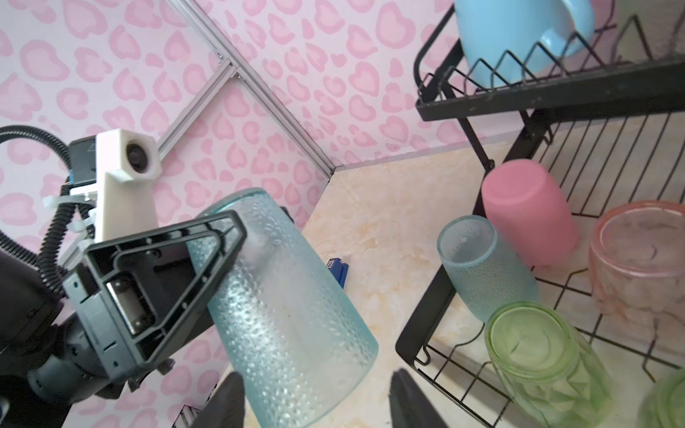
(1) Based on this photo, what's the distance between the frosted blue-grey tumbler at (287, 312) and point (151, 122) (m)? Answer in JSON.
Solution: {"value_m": 0.674}
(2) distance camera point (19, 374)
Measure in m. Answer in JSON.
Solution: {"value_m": 0.168}
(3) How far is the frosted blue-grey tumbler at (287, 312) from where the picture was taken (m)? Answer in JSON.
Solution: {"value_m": 0.143}
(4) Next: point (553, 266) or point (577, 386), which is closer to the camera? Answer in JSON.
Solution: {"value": "point (577, 386)"}
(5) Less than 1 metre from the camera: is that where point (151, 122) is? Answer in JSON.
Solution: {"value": true}
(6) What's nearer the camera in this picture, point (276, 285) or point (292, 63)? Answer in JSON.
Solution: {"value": "point (276, 285)"}
